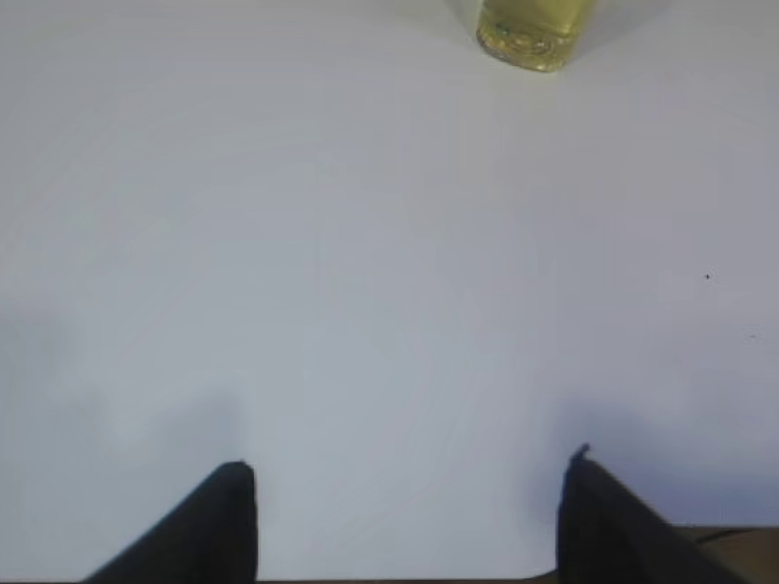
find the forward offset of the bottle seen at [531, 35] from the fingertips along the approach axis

35.1 cm

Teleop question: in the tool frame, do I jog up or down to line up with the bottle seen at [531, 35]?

Up

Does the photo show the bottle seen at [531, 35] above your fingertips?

Yes

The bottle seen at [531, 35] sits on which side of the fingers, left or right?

Right

